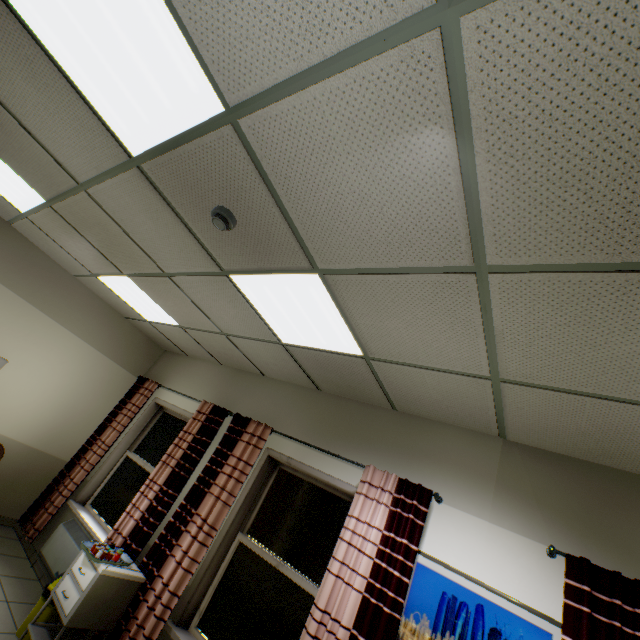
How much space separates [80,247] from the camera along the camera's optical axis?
391cm

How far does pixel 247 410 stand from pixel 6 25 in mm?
3915

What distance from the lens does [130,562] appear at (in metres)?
3.21

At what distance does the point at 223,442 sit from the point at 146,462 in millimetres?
1699

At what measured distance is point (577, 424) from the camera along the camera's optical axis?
2.17 meters

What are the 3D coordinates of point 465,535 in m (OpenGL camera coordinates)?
(1.14, -1.69, -2.50)

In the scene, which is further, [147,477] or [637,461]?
[147,477]

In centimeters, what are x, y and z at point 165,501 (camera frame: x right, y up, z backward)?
(-179, -210, -371)

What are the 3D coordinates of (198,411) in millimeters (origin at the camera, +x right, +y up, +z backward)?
(-1709, -1287, -4500)

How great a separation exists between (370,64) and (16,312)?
5.77 m

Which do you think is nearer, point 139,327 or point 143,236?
point 143,236

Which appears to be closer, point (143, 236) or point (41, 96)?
point (41, 96)

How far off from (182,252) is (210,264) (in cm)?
30

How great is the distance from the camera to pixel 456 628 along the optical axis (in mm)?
2189

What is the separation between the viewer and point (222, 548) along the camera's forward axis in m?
3.28

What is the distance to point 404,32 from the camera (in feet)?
3.34

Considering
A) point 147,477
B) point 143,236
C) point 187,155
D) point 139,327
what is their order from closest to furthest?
point 187,155
point 143,236
point 147,477
point 139,327

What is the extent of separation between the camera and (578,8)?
2.69 ft

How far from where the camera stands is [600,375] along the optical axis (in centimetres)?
174

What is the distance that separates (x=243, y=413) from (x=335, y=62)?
402cm

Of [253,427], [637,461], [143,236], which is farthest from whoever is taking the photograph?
[253,427]

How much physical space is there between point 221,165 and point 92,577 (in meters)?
3.63

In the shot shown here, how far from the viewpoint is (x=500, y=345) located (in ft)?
6.28
